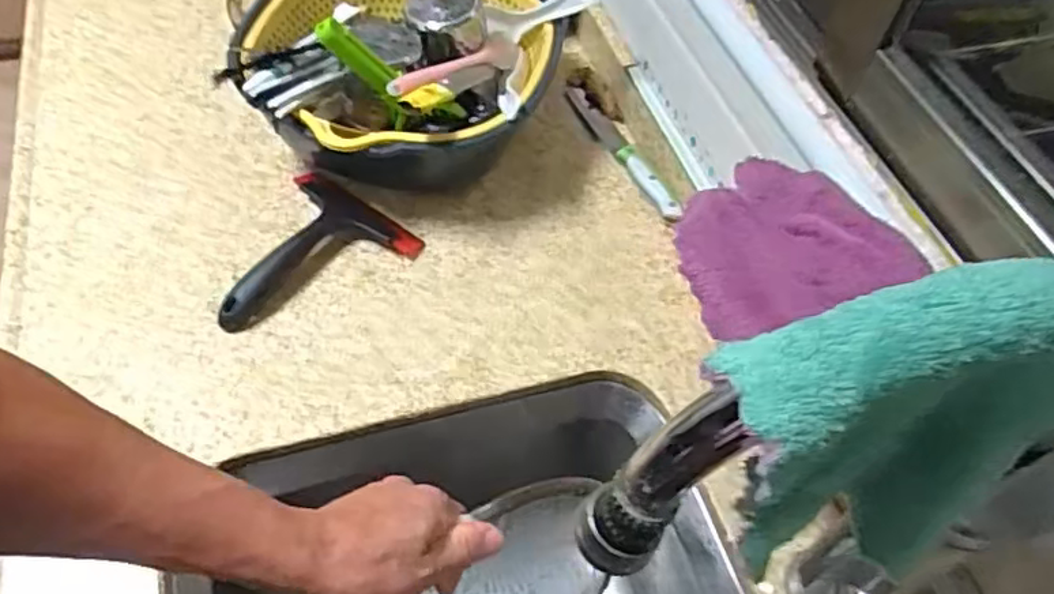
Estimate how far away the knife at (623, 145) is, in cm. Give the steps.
Opposite edges: (567, 87), (680, 216)
Physical span parallel to the image plane ~ 17.2 cm
Span in the image = sqrt((680 - 567)**2 + (216 - 87)**2) = 171 px
Focal length ~ 770 px
Distance = focal length * physical span / span in the image = 770 * 17.2 / 171 = 77.5 cm
